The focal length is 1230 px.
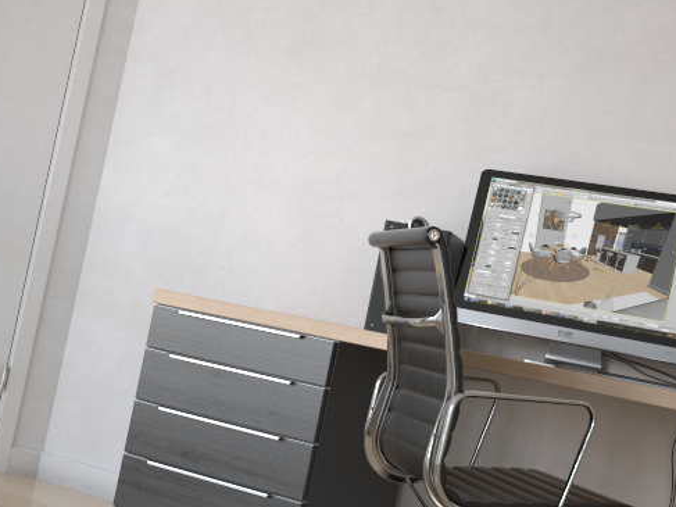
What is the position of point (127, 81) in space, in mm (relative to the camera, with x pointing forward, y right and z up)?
(4558, -766, 626)

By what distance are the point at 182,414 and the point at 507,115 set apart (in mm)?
1331

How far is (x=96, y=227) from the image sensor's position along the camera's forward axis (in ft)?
14.8

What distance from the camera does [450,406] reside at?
257cm

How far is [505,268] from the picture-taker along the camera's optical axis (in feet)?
11.5

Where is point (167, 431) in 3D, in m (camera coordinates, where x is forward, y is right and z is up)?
(3.49, -0.48, -0.50)

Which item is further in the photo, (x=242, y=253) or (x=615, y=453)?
(x=242, y=253)

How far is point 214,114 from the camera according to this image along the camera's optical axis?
14.2 feet

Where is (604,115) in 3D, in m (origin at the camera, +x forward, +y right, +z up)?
(3.62, 0.79, 0.41)

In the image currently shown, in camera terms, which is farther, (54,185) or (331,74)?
(54,185)

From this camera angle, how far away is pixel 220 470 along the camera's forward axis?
3.38 meters

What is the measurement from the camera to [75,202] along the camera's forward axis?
14.9ft

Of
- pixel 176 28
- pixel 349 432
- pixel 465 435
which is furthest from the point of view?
pixel 176 28

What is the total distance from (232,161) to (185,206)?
0.78ft

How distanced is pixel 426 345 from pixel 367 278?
43.7 inches

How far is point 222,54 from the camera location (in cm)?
436

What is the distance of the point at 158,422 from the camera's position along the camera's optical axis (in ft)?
11.5

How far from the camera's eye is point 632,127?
357 centimetres

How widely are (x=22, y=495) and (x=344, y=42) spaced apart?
72.0 inches

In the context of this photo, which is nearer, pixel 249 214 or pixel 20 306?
pixel 249 214

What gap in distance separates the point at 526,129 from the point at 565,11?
38 cm

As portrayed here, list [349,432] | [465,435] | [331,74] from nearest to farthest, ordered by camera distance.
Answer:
[349,432], [465,435], [331,74]

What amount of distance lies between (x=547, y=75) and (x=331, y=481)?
1.39 meters
